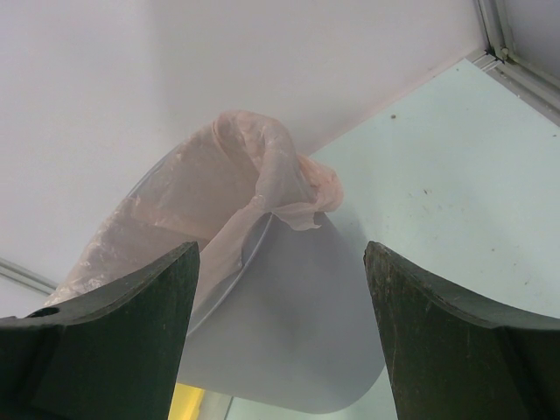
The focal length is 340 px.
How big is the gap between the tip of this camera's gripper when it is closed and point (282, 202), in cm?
7.4

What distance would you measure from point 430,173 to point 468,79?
205 millimetres

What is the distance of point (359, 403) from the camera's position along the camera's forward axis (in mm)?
372

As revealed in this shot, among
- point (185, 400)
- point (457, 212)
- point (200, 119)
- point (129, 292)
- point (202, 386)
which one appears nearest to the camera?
point (129, 292)

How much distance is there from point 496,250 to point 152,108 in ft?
1.933

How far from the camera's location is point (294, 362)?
281 millimetres

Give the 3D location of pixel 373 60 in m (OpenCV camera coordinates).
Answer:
(0.159, -0.271, 0.605)

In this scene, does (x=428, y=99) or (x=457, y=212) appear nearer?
(x=457, y=212)

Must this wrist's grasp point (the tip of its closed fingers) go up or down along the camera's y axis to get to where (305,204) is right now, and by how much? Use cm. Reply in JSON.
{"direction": "up", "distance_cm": 2.3}

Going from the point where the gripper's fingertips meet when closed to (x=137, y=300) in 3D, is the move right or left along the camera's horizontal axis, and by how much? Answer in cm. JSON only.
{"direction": "left", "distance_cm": 3.7}

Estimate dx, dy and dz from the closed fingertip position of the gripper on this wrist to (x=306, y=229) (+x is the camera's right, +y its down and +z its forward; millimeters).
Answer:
(17, -5, 91)

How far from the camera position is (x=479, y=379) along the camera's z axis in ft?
0.212

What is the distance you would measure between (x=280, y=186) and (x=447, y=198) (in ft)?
1.052

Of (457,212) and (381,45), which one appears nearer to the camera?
(457,212)

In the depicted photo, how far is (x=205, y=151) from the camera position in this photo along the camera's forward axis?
1.218ft

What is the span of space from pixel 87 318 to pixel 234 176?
320mm

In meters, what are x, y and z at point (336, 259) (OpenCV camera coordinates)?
(0.044, 0.039, 0.289)

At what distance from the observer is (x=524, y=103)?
0.472m

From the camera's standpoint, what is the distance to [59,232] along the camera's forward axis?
815 millimetres

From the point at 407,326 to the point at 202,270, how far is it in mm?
128

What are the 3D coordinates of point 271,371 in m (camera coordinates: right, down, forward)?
(-0.010, 0.128, 0.276)

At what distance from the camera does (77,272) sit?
13.07 inches

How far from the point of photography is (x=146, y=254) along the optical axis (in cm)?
37.7

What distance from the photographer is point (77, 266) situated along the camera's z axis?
33.8cm

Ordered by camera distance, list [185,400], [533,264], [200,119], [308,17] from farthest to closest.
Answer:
[200,119] > [308,17] > [185,400] > [533,264]

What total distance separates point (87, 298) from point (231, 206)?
31.9cm

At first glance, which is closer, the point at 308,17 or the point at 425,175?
the point at 425,175
